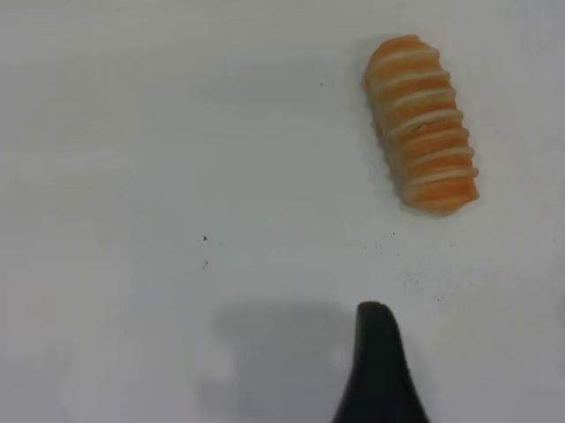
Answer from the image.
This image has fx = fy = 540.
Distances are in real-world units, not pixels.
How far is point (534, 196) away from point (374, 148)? Approx. 13.4 cm.
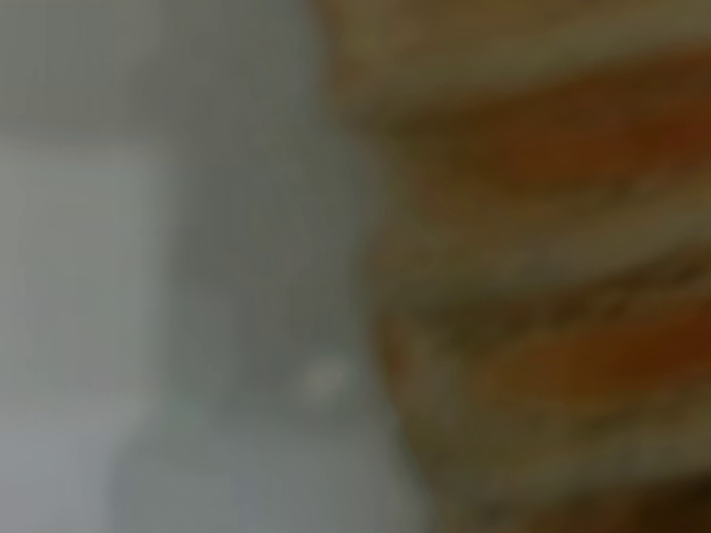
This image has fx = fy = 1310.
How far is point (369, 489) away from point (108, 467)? Approx. 3.1 cm.
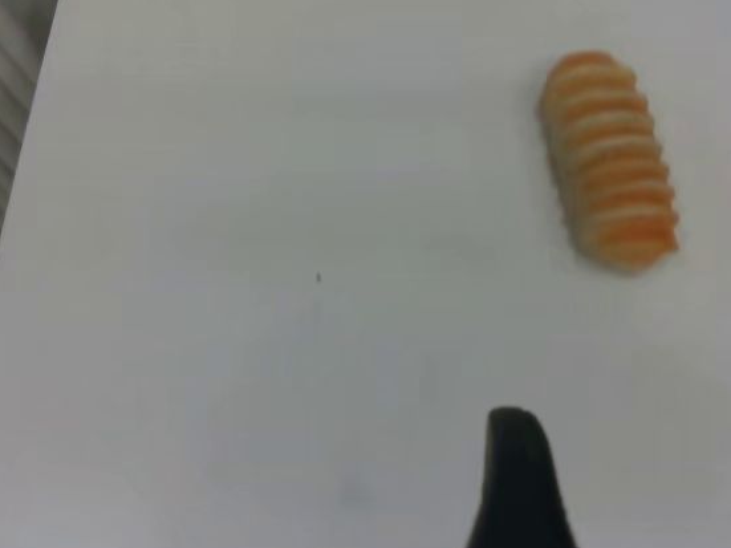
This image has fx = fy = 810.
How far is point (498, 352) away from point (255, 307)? Approx. 15.1 cm.
